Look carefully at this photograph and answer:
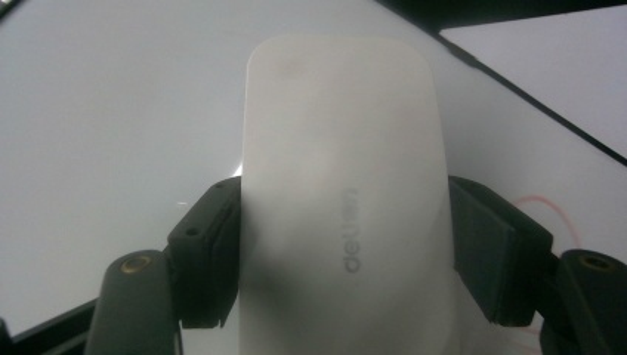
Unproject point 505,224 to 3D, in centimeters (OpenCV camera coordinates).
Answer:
(4.2, 1.0, 7.0)

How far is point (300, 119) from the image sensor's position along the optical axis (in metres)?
0.10

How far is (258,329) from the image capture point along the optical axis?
0.08 meters

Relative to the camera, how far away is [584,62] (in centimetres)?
26.1

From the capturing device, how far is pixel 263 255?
8.7 cm

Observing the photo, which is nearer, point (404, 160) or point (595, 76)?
point (404, 160)

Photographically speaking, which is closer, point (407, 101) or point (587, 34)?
point (407, 101)

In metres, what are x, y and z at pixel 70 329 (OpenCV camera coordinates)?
(-0.046, 0.029, 0.061)

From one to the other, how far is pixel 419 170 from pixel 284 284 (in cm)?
5.1

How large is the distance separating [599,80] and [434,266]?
0.864 feet

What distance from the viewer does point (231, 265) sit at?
0.08m

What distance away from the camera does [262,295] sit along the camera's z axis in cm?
8.5

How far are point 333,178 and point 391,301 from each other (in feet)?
0.12

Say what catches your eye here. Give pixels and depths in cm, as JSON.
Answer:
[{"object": "white board eraser", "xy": [343, 184], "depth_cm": 9.2}]

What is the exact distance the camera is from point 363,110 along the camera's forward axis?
3.94 inches

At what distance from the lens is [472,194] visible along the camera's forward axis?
3.34 inches

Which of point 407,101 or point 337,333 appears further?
point 407,101
